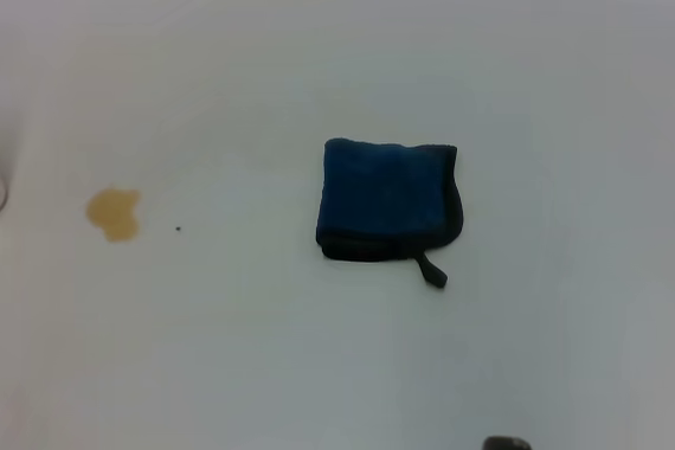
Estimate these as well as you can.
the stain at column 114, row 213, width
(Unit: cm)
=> 4.1 centimetres
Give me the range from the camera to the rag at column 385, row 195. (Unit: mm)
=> 586 millimetres
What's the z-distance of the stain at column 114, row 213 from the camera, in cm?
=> 59.8 centimetres
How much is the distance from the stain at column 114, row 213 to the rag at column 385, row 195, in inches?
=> 8.8 inches
